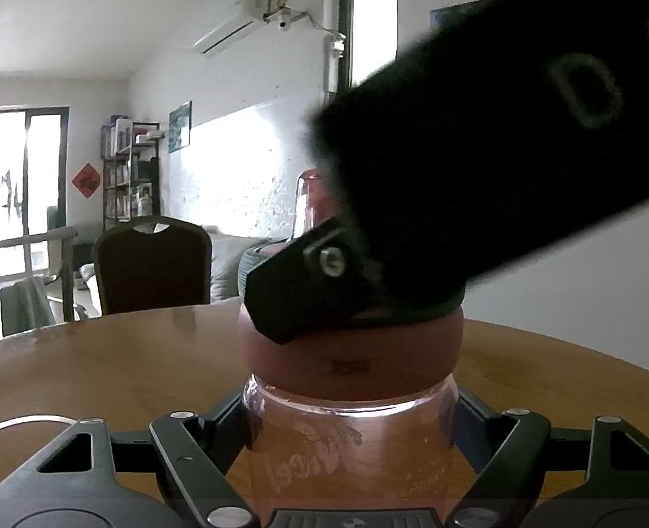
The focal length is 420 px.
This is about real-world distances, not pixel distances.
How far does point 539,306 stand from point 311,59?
5.728 feet

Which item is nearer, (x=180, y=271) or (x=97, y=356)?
(x=97, y=356)

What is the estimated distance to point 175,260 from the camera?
1.158m

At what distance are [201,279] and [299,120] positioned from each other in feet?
4.609

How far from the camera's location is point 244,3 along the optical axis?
2.357m

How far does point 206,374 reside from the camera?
15.16 inches

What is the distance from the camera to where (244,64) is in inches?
104.32

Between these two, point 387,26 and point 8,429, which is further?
point 387,26

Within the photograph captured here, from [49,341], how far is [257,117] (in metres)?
2.342

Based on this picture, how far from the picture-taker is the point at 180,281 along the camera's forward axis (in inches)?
45.71

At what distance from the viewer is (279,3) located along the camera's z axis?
2.349 m

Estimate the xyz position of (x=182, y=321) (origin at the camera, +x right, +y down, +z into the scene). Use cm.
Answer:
(-20.0, 7.8, 56.0)

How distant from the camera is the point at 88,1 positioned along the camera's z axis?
2.640 metres

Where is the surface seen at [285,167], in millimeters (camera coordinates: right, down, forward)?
(-232, -561, 2404)

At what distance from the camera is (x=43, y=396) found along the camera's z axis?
1.020ft

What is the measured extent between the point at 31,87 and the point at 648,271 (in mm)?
5718

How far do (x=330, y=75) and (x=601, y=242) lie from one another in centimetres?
159.1

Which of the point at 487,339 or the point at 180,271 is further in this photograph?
the point at 180,271

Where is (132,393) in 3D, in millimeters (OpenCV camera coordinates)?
(-174, 112, 335)

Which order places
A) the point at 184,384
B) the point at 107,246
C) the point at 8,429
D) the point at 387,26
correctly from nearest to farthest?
the point at 8,429, the point at 184,384, the point at 107,246, the point at 387,26

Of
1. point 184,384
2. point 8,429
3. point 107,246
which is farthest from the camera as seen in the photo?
point 107,246

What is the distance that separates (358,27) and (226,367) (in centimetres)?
215.6

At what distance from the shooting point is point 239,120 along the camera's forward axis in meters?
2.722
